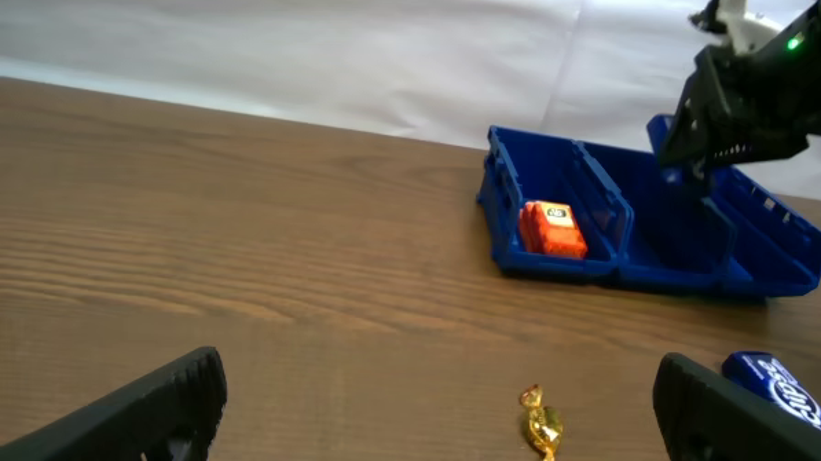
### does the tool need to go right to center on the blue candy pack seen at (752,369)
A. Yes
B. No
A. Yes

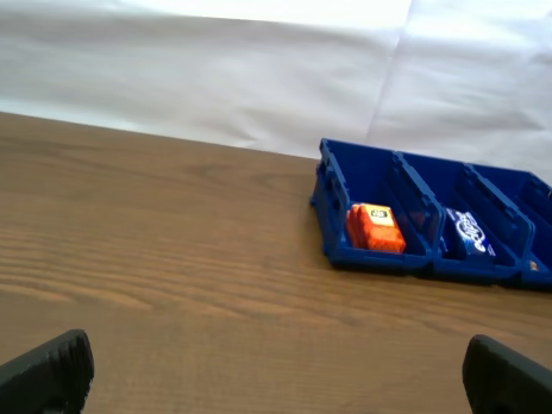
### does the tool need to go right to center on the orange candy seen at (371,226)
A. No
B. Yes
B. Yes

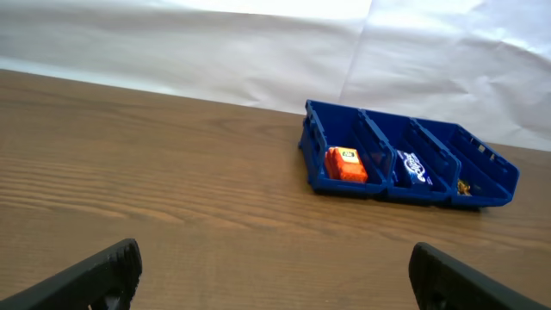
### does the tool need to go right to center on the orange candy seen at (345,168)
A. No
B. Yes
B. Yes

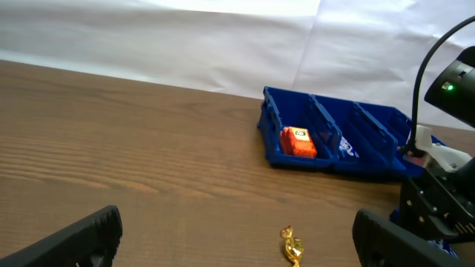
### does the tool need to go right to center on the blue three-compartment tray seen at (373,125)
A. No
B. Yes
B. Yes

